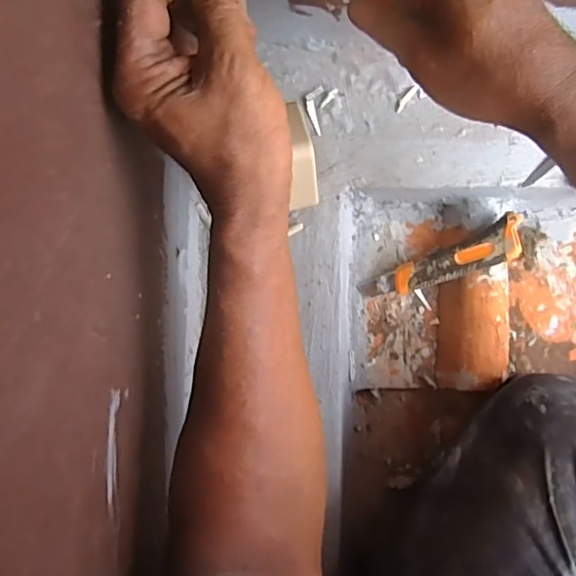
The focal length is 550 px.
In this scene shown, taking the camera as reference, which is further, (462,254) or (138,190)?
(462,254)

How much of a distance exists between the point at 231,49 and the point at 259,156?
53mm

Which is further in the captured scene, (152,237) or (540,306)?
(540,306)

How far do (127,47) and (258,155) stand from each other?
0.082 metres

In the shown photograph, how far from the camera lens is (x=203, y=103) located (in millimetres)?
267

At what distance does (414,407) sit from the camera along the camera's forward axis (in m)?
0.583

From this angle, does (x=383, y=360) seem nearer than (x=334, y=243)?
No

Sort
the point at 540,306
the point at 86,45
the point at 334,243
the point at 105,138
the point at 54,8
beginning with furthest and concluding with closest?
1. the point at 540,306
2. the point at 334,243
3. the point at 105,138
4. the point at 86,45
5. the point at 54,8

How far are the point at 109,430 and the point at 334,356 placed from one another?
0.240 m

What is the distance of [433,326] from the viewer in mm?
569

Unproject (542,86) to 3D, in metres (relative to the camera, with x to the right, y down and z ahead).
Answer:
(0.127, -0.101, 0.264)

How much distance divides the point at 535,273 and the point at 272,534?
1.302ft

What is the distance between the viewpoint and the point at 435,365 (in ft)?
1.861

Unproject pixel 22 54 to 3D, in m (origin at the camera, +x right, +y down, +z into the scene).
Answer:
(-0.102, -0.091, 0.212)

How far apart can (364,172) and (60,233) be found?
1.033 ft

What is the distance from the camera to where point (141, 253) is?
35.6 centimetres

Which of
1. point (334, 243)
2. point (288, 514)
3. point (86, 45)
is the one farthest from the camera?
point (334, 243)

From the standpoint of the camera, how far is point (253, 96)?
0.885ft

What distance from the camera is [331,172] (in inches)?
19.72

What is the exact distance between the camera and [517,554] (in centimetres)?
40.9

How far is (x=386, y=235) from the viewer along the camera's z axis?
57.1cm

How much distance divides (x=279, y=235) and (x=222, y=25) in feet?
0.371

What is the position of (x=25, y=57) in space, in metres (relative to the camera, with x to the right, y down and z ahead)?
(-0.101, -0.090, 0.214)
